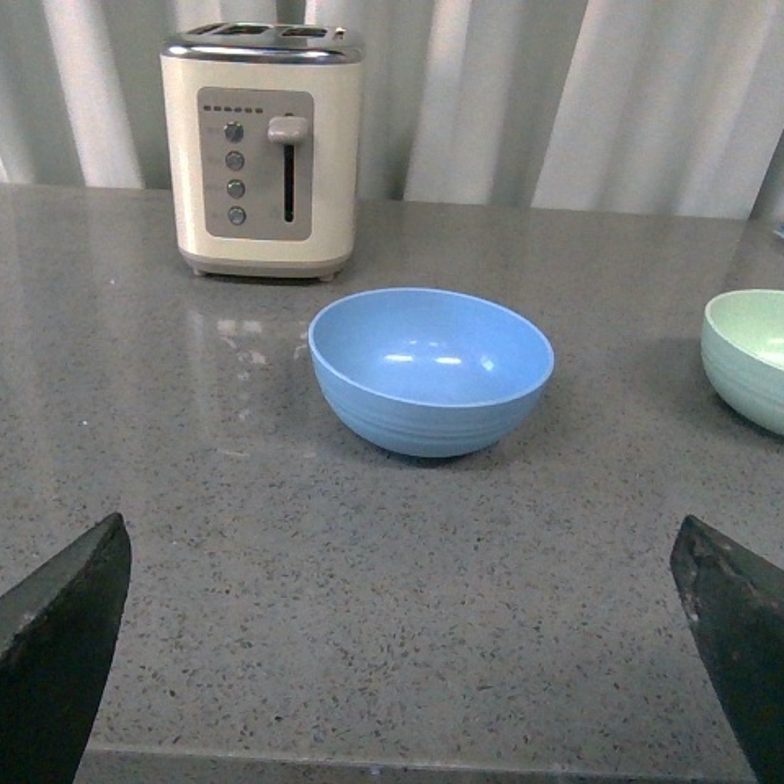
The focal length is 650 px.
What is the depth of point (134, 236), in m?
0.659
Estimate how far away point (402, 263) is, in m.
0.619
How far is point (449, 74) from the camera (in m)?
0.712
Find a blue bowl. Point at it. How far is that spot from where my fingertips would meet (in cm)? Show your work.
Where the fingertips would meet: pixel (391, 539), depth ≈ 10.2 cm
Blue bowl: pixel (430, 369), depth ≈ 42.6 cm
Ahead = object depth − fingertip depth = 42.6 − 10.2 = 32.4 cm
Right of the fingertips ≈ 5.4 cm
Down from the fingertips ≈ -4.2 cm
Straight-line distance = √(ahead² + right² + down²) = √(32.4² + 5.4² + (-4.2)²) = 33.1 cm
